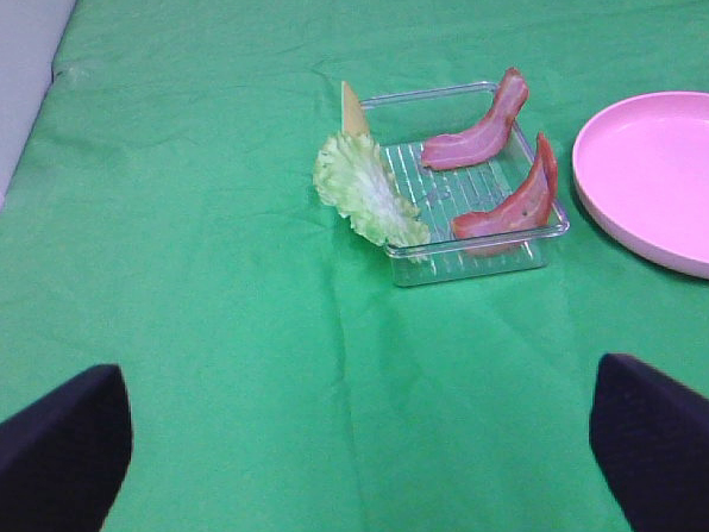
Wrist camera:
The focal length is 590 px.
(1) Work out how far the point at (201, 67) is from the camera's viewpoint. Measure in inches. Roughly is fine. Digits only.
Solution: 27
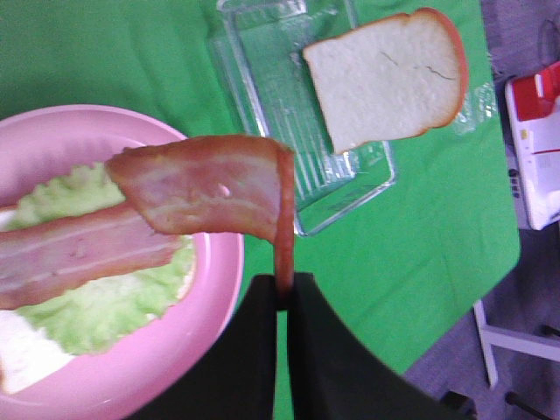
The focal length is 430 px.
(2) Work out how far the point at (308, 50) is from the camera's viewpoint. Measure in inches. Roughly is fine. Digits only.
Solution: 16
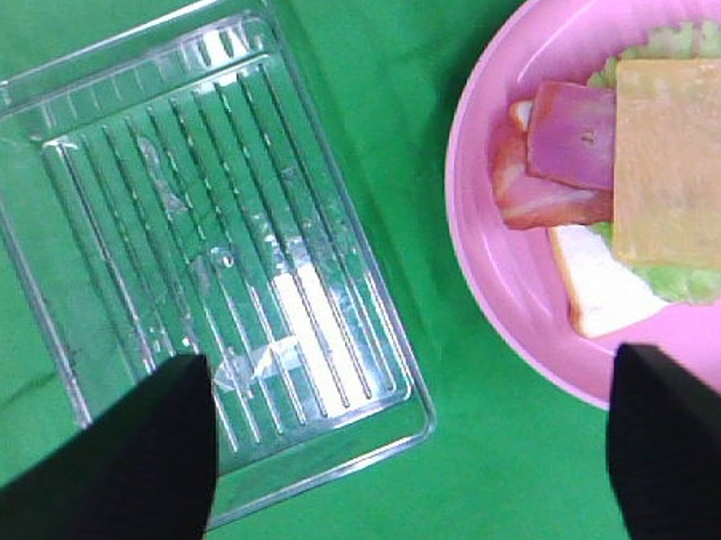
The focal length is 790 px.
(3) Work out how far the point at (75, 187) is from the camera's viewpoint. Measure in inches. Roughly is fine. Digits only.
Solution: 15
